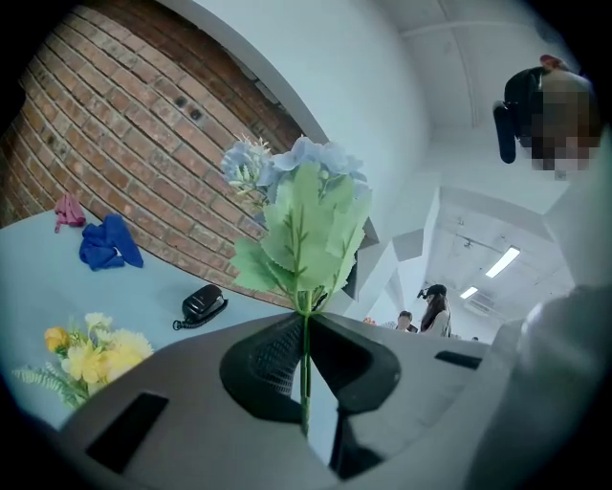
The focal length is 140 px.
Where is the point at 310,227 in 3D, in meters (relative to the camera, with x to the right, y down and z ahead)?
(0.004, -0.010, 0.095)

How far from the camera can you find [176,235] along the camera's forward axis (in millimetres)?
378

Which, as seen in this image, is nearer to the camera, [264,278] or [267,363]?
[267,363]

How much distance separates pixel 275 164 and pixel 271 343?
0.381 ft

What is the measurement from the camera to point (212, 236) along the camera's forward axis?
0.451 m

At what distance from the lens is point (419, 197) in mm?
828

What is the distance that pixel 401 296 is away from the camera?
2.122 meters

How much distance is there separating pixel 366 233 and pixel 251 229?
718mm

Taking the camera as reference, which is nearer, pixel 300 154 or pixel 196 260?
pixel 300 154

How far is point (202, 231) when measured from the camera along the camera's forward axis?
16.72 inches

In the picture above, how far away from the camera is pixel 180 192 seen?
34.9 cm

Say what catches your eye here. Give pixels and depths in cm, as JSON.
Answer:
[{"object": "stem", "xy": [306, 355], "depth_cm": 9.5}, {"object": "black phone", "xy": [203, 303], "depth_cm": 28.9}]

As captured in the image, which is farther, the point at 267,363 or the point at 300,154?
the point at 300,154

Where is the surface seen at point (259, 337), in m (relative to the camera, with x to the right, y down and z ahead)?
(-0.023, 0.049, 0.065)

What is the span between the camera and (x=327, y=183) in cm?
9.9

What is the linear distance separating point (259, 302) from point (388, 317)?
3.294m

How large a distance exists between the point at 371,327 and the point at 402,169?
1114 millimetres

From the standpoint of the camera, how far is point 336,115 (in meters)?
0.412
